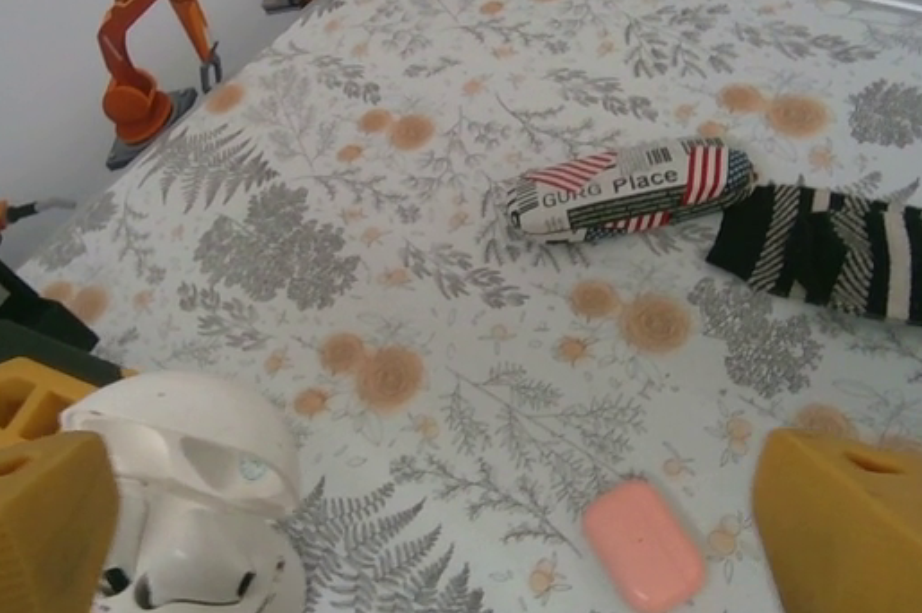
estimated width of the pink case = 4.2 cm.
